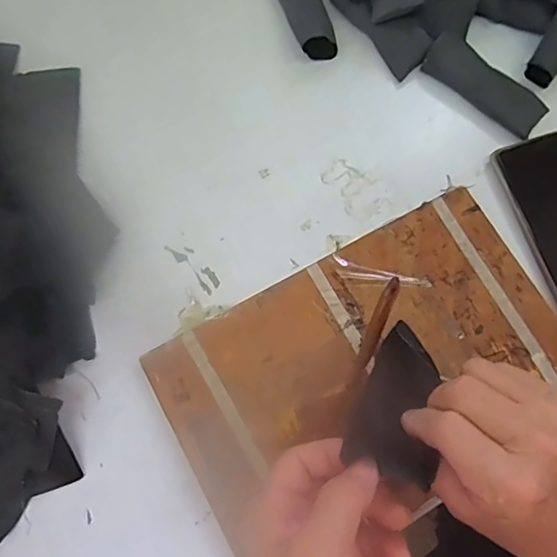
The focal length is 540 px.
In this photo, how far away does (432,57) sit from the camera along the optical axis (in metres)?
0.440

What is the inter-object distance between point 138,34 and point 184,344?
0.274 meters

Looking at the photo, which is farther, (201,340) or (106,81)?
(106,81)

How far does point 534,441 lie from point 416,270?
18.2 cm

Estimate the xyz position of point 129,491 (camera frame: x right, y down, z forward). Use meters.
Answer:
(-0.101, 0.145, 0.369)

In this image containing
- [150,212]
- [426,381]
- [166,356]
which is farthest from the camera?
[150,212]

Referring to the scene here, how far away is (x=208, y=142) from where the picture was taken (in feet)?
1.431

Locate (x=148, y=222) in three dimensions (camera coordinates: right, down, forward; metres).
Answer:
(-0.099, -0.043, 0.419)

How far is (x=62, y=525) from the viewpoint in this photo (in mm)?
360

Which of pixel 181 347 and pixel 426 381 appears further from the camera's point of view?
pixel 181 347

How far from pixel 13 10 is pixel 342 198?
1.121 ft

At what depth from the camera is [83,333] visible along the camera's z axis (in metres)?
0.393

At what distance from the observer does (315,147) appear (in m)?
0.434

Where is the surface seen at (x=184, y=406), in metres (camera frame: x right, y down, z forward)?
(-0.064, 0.087, 0.370)

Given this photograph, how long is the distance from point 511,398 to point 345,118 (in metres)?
0.281

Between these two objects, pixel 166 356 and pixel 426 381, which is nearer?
pixel 426 381

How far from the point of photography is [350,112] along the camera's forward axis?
0.444 meters

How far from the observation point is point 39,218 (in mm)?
393

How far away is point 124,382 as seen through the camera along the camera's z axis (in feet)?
1.277

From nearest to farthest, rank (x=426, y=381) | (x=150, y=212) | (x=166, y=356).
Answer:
(x=426, y=381)
(x=166, y=356)
(x=150, y=212)

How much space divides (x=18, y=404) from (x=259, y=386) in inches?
6.08

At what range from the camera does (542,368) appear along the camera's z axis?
1.200 feet

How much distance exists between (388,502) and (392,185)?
249mm
